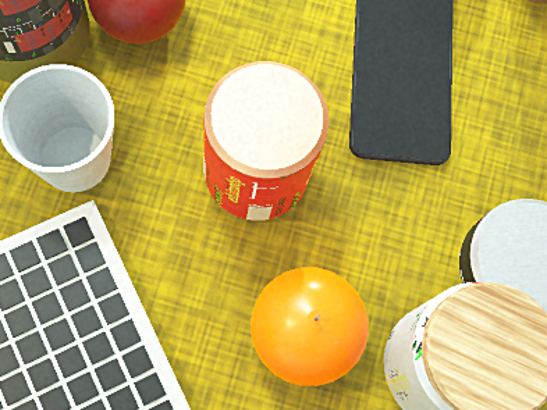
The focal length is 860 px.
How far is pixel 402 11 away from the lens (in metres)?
0.642

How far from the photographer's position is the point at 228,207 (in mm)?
583

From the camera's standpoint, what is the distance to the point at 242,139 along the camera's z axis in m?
0.498

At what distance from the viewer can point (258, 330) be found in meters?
0.530

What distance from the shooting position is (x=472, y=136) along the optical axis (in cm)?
62.9

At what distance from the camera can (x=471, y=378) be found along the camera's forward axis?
1.553ft

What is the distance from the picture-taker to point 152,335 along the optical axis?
55.9 centimetres

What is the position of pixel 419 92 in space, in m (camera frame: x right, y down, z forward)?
(0.107, -0.082, 0.626)

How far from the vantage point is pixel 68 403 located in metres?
0.541

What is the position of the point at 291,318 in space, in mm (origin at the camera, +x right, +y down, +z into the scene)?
(11, 68, 516)

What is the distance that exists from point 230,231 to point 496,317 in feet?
0.644
